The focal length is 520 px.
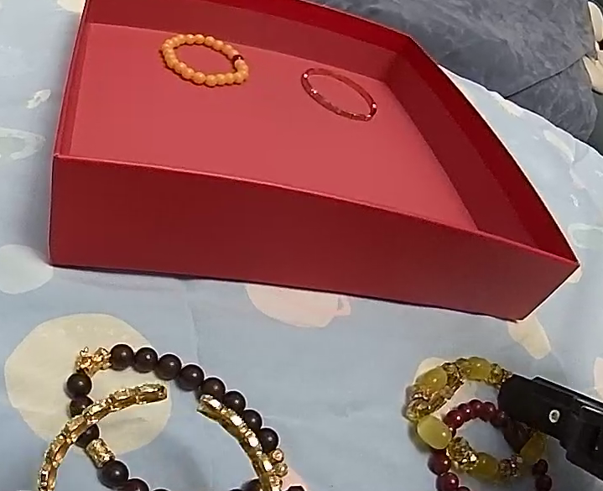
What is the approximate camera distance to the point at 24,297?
0.158 meters

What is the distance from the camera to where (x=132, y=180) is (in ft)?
0.502

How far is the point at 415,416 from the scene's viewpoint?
190 mm

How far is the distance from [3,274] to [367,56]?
328 millimetres

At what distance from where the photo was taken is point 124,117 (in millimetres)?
250

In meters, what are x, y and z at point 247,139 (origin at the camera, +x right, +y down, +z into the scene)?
(-0.027, -0.057, 0.276)

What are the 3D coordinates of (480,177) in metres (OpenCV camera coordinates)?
(0.113, -0.046, 0.312)

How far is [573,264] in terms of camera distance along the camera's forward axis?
0.232 meters

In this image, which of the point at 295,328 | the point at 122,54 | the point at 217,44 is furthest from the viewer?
the point at 217,44

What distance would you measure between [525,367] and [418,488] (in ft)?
0.352

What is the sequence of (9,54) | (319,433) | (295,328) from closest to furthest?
(319,433)
(295,328)
(9,54)

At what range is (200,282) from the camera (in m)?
0.193

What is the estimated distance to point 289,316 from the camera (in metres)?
0.200

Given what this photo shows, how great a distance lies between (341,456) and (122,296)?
95mm

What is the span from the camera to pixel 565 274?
236 mm

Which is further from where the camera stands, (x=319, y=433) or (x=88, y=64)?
(x=88, y=64)

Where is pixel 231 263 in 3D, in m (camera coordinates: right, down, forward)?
(-0.026, 0.007, 0.191)

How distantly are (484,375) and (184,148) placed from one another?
17.6 centimetres

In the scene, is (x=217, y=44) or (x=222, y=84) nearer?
(x=222, y=84)

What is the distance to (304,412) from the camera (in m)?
0.173

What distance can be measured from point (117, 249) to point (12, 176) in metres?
0.069

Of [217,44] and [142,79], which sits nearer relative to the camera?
[142,79]

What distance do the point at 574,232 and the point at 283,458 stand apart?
351 mm
